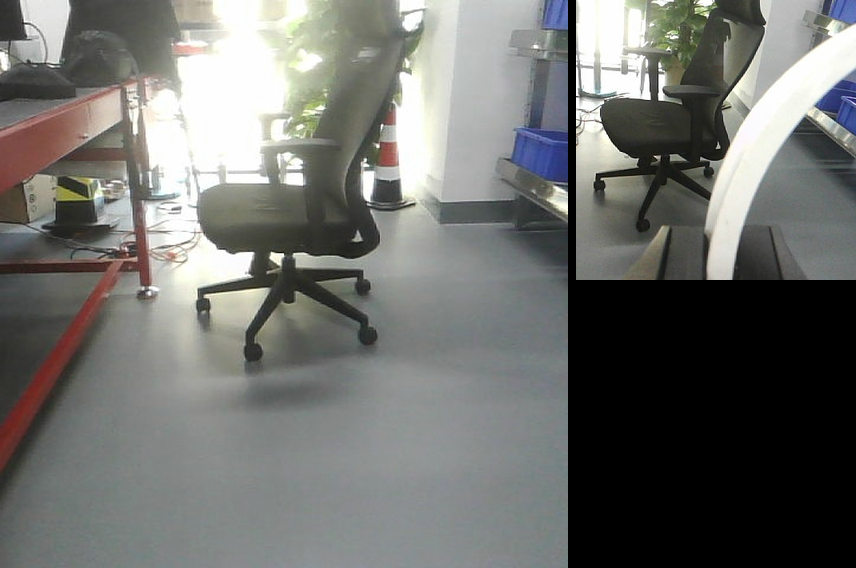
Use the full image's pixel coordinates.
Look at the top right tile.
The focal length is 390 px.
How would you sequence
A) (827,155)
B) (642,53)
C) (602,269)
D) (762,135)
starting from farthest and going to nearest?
(827,155) > (642,53) > (602,269) > (762,135)

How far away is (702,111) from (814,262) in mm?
799

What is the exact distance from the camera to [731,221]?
0.090m

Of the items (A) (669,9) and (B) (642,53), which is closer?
(B) (642,53)

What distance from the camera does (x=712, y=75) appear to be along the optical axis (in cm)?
176.0

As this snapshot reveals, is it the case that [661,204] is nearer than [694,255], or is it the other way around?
[694,255]

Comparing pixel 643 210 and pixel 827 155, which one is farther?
pixel 827 155

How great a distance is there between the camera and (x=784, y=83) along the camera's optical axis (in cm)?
8.9

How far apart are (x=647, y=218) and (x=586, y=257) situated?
337 mm

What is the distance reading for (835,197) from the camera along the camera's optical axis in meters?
2.174

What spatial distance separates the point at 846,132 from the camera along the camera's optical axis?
2126 millimetres

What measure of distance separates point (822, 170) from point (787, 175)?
0.260 meters

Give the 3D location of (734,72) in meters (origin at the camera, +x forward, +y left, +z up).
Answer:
(1.665, -0.076, 0.285)

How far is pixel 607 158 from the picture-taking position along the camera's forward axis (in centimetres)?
221.4

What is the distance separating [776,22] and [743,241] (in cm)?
264.1

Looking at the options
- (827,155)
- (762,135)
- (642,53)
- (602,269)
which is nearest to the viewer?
(762,135)

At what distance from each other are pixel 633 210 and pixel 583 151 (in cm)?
61.2

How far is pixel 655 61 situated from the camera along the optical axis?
1.901 metres

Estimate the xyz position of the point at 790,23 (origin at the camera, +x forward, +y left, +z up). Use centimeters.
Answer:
(260.0, -49.0, 76.3)

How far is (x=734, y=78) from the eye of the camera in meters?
1.655

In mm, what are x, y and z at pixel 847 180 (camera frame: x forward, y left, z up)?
(2370, -784, -241)

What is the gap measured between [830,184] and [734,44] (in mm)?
1068

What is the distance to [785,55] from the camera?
2.691 metres
